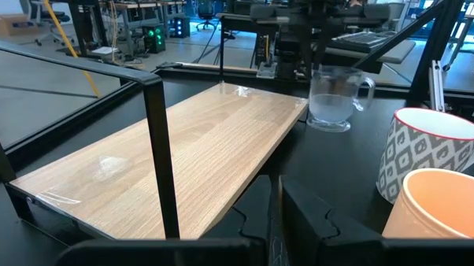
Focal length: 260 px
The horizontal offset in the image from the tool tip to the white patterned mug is 0.17 m to the right.
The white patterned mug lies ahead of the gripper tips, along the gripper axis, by 0.14 m.
